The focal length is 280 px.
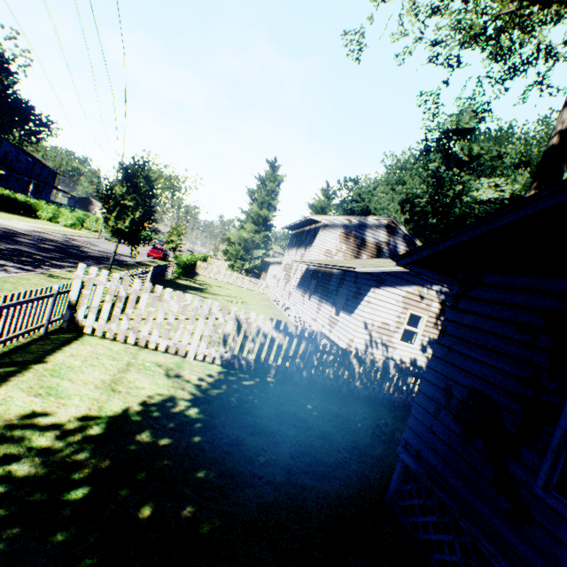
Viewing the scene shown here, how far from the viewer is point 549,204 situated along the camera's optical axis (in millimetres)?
3529

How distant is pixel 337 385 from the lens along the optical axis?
9805 mm

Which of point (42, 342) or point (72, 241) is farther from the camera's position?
point (72, 241)

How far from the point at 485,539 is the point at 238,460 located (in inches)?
144

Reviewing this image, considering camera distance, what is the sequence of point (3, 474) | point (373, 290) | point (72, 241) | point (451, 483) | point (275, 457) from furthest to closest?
point (72, 241), point (373, 290), point (275, 457), point (451, 483), point (3, 474)

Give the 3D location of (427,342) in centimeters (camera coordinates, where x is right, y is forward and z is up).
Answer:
(669, 1317, -274)

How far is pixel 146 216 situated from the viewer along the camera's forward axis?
17.1 metres

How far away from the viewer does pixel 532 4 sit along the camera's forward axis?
11.9 meters

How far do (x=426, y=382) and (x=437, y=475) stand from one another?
1415mm

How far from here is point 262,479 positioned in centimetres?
480

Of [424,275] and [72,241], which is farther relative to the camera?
[72,241]

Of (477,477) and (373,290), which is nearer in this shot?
(477,477)

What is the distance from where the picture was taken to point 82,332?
8164 mm

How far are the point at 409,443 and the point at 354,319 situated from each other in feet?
26.0

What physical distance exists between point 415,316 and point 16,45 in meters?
98.7

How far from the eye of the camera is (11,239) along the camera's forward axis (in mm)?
18094

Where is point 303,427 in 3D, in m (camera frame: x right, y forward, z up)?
(0.49, 6.92, -3.52)

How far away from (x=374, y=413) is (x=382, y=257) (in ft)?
53.1

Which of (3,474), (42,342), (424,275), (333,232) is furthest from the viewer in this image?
(333,232)

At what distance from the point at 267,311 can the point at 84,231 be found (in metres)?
34.0

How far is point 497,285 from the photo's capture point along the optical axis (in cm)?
442

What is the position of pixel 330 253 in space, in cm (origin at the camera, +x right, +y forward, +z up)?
(372, 2227, 233)

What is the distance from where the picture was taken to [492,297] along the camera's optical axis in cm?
445
